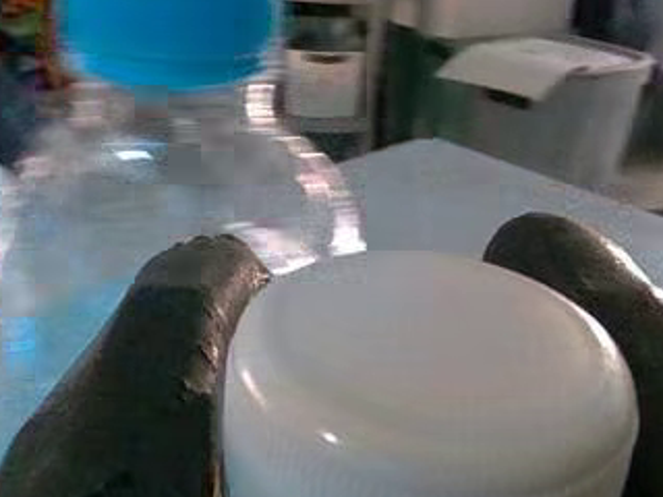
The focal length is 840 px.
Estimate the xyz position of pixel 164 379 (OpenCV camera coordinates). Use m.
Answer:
(-0.013, 0.010, 0.064)

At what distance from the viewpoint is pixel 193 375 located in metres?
0.065

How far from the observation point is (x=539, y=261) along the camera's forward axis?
0.269 feet

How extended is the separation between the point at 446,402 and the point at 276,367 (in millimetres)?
12

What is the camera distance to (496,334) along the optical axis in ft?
0.210

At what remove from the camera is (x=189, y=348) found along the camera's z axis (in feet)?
0.220

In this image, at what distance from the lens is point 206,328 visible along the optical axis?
70 millimetres

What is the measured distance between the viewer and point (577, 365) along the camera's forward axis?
62mm

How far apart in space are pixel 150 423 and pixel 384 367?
1.7cm

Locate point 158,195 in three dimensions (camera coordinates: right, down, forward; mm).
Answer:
(-24, -7, 118)

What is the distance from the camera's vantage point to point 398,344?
6.2 cm

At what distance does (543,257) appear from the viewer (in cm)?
8.3

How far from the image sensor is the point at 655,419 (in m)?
0.065

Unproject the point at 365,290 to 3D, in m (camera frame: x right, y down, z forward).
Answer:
(0.003, 0.003, 0.068)
